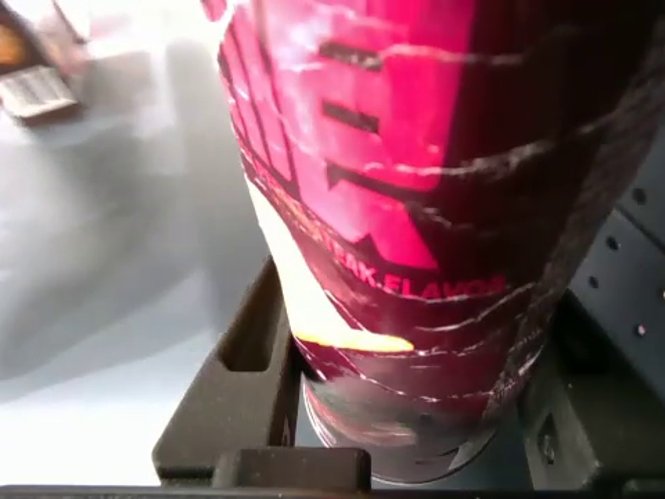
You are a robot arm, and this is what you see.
Which is at less depth: the surface at (x=28, y=187) or the surface at (x=110, y=470)? Tell me briefly.
=> That's the surface at (x=110, y=470).
Estimate, in the real 3D scene, the distance from the surface at (x=81, y=453) to the surface at (x=28, y=187). A rough figure will do. Tell me briefly.
=> Roughly 19 centimetres in a straight line.
The surface at (x=184, y=218) is further than the surface at (x=81, y=453) by how much? A rough figure will do. Tell me briefly.
=> 8 centimetres farther.
Find which of the surface at (x=9, y=221) and the surface at (x=108, y=308) lies farther from the camera. Tell me briefly.
=> The surface at (x=9, y=221), by depth.
